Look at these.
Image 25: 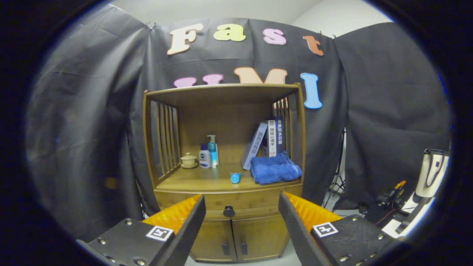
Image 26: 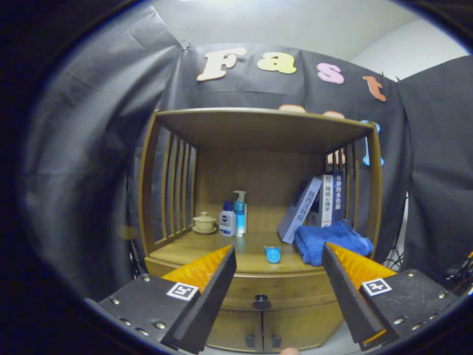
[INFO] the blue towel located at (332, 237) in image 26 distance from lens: 347 millimeters
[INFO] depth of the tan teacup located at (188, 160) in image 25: 682 millimeters
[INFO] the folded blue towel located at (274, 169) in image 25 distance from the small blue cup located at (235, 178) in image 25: 144 millimeters
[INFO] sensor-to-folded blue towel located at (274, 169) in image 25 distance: 473 millimeters
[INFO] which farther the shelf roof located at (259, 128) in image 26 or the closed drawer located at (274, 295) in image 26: the shelf roof
